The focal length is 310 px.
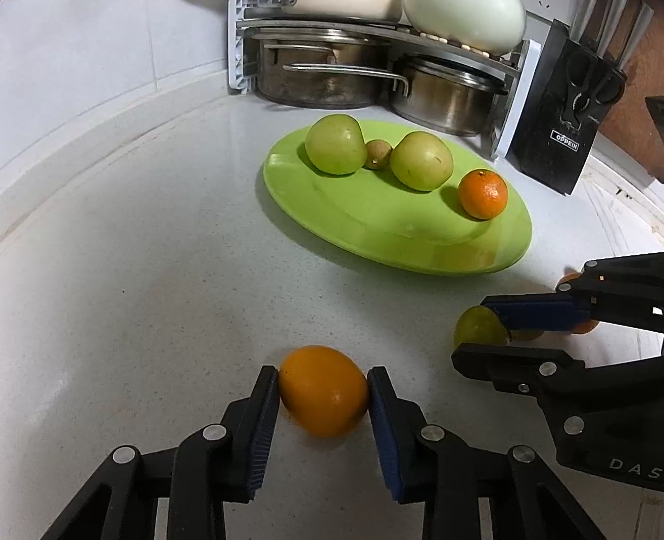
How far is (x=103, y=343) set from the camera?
13.0 centimetres

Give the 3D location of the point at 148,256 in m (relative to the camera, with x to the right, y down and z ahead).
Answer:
(-0.117, -0.011, 0.175)

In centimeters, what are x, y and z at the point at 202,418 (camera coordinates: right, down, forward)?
(-5.6, 6.3, 11.5)

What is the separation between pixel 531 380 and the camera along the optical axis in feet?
0.305

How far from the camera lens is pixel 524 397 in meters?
0.133

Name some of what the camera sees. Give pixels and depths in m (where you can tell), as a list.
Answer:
- orange (324,390): 0.101 m
- white pot (466,3)
- mandarin (482,194): 0.207 m
- small brown fruit (378,153): 0.244 m
- black knife block (567,140): 0.279 m
- green plate (377,236): 0.184 m

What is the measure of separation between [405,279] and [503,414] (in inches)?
3.75

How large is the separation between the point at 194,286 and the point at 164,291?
18mm

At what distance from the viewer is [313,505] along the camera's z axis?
9.5 centimetres

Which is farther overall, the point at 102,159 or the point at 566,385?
the point at 102,159

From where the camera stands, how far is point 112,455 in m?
0.056

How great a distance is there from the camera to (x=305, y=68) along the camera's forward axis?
288 millimetres

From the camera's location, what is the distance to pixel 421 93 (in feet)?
1.154

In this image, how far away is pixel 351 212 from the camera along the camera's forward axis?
212 millimetres

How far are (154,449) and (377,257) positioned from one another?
0.143 metres

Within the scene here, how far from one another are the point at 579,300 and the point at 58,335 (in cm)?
27.7

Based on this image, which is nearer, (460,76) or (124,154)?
(124,154)

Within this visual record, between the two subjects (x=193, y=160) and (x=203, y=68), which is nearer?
(x=193, y=160)
